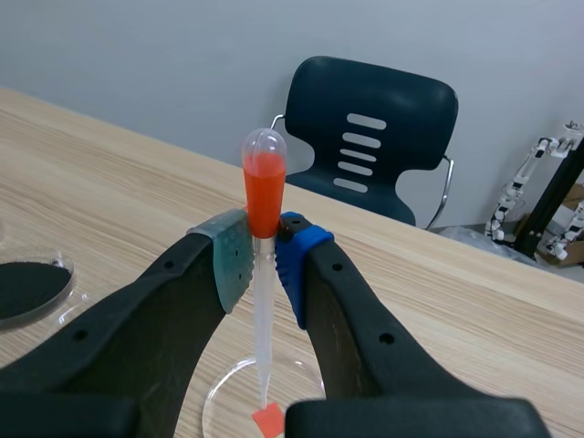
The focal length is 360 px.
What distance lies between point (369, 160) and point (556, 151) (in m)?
0.847

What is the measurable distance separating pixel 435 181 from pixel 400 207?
47.7 cm

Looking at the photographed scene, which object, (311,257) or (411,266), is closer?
(311,257)

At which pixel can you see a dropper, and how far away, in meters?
(263,301), 0.121 meters

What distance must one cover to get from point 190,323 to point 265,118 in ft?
3.536

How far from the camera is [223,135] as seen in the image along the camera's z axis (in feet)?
3.647

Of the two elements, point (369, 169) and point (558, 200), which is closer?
point (369, 169)

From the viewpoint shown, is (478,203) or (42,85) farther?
(478,203)

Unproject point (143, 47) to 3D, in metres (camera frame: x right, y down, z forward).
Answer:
(-0.395, -0.435, 0.907)

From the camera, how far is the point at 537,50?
1.162m

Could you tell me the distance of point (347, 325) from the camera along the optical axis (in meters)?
0.066

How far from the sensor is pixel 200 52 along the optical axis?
94.6 centimetres

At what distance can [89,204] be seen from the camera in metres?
0.412

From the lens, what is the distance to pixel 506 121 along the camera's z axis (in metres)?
1.328

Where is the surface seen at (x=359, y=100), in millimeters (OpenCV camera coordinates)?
(164, -306, 936)

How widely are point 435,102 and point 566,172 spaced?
877 millimetres

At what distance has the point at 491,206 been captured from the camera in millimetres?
1594

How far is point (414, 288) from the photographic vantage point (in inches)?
14.45
